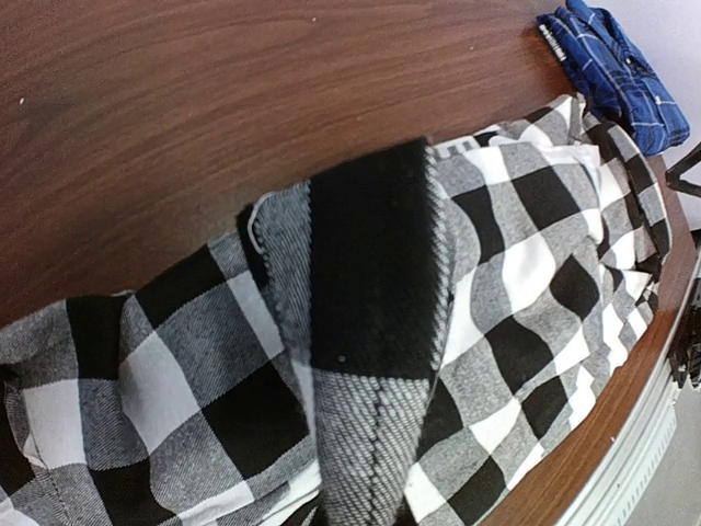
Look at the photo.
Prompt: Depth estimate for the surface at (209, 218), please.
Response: Estimated at 18 centimetres.

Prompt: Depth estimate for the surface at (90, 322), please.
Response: Estimated at 13 centimetres.

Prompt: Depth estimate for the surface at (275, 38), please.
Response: Estimated at 21 centimetres.

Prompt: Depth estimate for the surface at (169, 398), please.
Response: Estimated at 13 centimetres.

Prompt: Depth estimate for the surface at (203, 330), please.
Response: Estimated at 15 centimetres.

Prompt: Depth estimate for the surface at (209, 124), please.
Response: Estimated at 19 centimetres.

